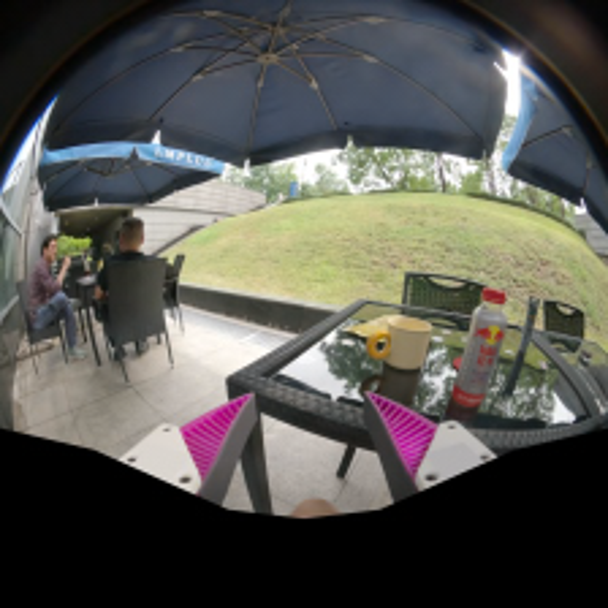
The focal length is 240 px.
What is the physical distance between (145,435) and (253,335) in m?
1.720

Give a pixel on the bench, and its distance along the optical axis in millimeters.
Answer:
(286, 381), 364 millimeters

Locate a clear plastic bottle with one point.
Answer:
[484,354]

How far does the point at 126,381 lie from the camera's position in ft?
4.123

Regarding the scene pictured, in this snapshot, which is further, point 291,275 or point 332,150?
point 291,275

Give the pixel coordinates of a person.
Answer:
(47, 286)

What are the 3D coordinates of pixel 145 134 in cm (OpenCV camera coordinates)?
(-133.5, -141.7, 120.9)

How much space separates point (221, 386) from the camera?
1.471m

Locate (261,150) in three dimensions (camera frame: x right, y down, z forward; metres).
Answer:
(-0.477, -1.716, 2.237)

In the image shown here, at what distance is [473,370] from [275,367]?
323mm

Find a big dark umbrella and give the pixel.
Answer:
[272, 69]

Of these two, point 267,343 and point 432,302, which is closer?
point 432,302

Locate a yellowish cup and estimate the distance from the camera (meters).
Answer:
[408, 343], 0.388 meters

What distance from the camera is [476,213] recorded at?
343.7cm

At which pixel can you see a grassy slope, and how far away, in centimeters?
(354, 245), 403.1 centimeters

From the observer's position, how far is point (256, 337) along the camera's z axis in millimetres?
2444

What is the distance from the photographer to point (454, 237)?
338.4 centimetres

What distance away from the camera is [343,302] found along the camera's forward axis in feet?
10.250

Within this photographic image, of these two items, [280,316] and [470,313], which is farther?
[280,316]

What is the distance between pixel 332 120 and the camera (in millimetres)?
1626

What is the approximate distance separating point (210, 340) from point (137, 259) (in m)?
1.229

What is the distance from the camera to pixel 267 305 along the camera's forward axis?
279.5cm

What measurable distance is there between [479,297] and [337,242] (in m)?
3.430
